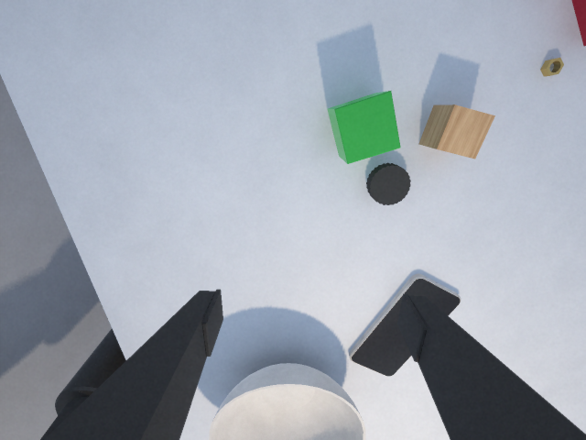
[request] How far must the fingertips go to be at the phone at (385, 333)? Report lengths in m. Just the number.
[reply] 0.273
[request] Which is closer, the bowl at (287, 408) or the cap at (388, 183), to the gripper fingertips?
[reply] cap
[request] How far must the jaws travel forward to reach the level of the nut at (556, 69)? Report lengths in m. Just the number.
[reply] 0.189
